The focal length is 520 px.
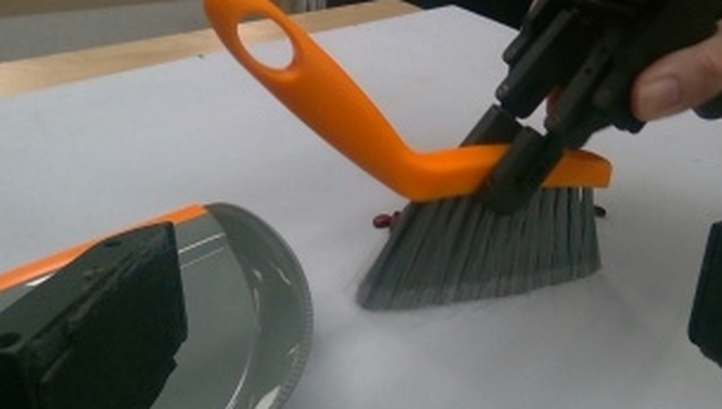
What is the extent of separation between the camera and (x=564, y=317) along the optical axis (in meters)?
0.262

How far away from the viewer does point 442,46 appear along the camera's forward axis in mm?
577

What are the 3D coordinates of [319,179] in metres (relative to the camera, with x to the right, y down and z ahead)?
(-0.026, -0.016, 0.335)

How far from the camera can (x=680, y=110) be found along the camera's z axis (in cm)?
19.9

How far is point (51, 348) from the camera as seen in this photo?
0.061 m

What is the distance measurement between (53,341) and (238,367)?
0.525 ft

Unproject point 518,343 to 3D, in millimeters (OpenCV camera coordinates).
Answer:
(77, 67, 244)

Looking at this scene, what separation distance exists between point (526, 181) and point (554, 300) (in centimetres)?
8.3

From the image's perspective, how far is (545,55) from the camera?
239mm

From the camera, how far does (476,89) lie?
48.9cm

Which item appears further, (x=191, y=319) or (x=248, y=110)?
(x=248, y=110)

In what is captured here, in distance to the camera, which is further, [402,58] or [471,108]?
[402,58]

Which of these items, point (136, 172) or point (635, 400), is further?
point (136, 172)

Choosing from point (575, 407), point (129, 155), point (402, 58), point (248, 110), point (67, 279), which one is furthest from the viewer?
point (402, 58)

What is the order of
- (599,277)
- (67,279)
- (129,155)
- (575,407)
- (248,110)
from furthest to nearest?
(248,110) → (129,155) → (599,277) → (575,407) → (67,279)

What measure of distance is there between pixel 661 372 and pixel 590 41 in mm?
161

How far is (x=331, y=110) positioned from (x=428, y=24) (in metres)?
0.483

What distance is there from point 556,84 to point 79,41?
1565 mm

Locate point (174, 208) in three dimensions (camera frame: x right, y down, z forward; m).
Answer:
(-0.104, 0.002, 0.292)

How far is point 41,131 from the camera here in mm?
337

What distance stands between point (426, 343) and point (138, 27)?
1.613 metres

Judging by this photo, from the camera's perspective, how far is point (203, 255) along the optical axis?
0.257 metres

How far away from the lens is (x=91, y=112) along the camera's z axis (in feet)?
1.191
